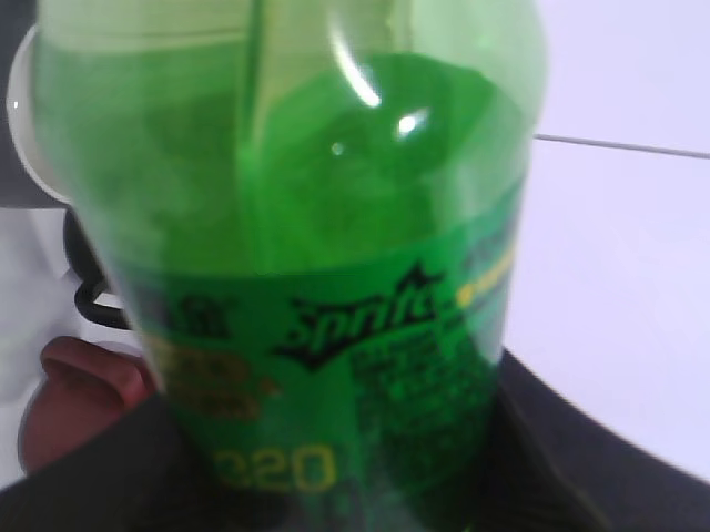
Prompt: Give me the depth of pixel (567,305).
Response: about 37.9 cm

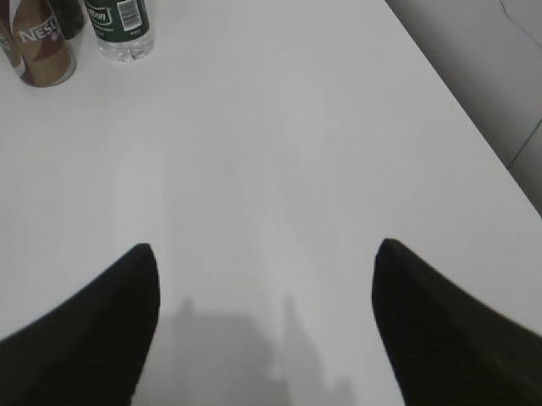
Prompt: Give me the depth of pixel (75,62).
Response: about 45.3 cm

